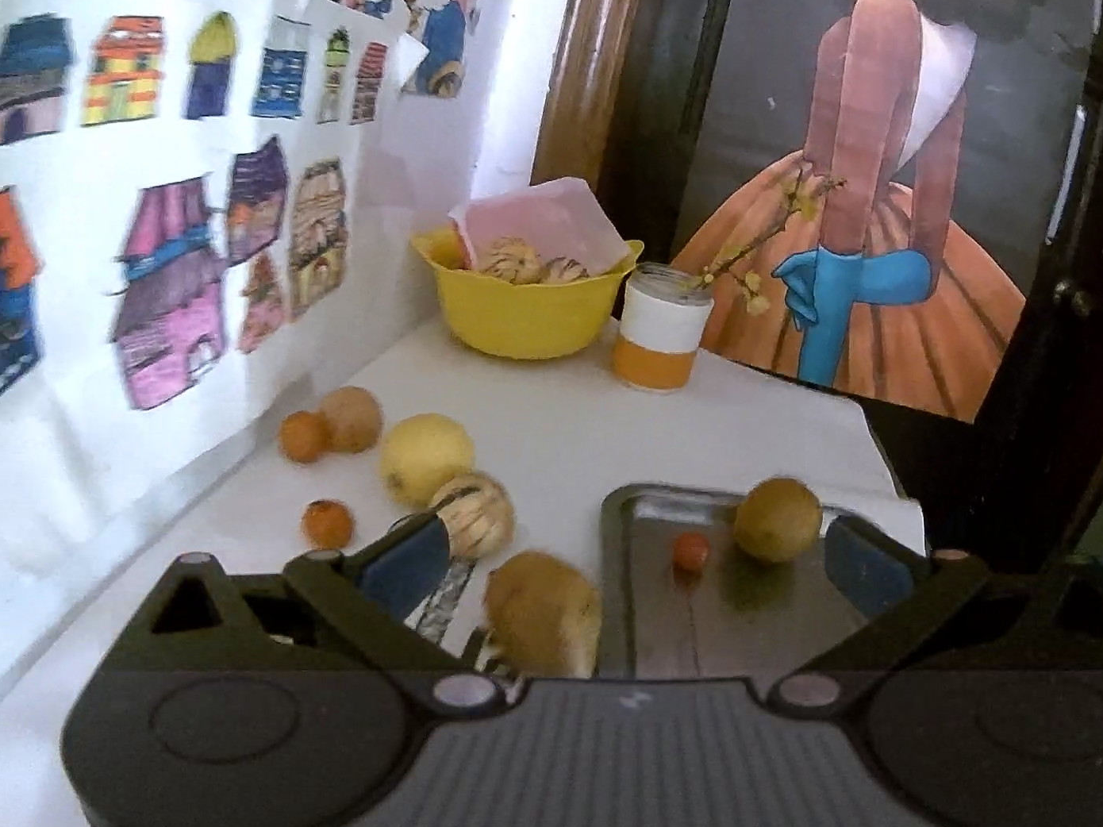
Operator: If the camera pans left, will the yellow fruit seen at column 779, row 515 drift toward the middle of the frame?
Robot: No.
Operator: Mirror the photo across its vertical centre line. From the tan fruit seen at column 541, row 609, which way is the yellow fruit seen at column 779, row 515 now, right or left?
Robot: Left.
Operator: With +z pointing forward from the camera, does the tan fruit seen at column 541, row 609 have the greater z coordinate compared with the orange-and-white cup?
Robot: No.
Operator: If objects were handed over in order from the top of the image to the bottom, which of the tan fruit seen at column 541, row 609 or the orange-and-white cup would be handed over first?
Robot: The orange-and-white cup.
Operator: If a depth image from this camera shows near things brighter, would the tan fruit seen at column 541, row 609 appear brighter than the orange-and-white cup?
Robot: Yes.
